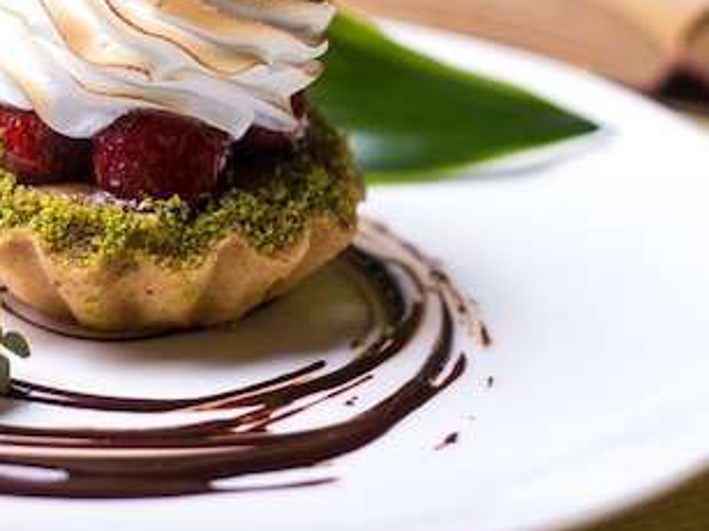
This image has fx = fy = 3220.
Query: Which is more close to camera, the green leaf garnish at pixel [426, 107] or the tart shell at pixel [146, 238]? Use a full sentence.
Result: Between the green leaf garnish at pixel [426, 107] and the tart shell at pixel [146, 238], the lens is nearest to the tart shell.
Query: How far apart, point to point, are the green leaf garnish at pixel [426, 107] and the tart shell at pixel [146, 238]? Use a full sentence.
Result: The green leaf garnish at pixel [426, 107] and the tart shell at pixel [146, 238] are 0.108 metres apart.
Query: So how far away from us is the tart dessert at pixel [146, 93] in this picture? Use a full sentence.
Result: In camera coordinates, the tart dessert at pixel [146, 93] has a depth of 0.594 metres.
